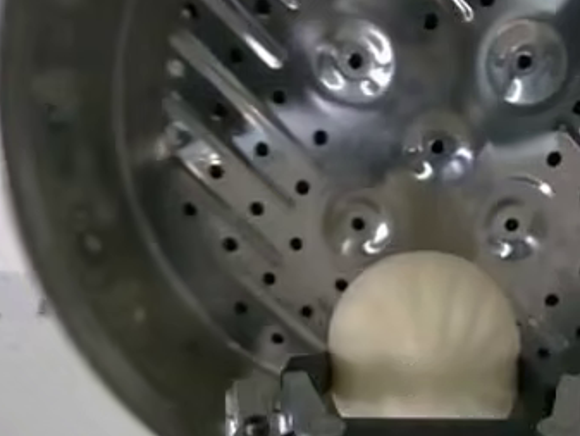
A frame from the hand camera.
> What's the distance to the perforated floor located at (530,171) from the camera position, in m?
0.240 m
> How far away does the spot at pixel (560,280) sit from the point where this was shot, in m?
0.252 m
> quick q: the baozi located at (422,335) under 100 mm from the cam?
no
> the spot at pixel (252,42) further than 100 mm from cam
yes
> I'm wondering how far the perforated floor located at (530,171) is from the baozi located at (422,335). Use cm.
9.3 cm
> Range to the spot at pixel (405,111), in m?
0.243 m
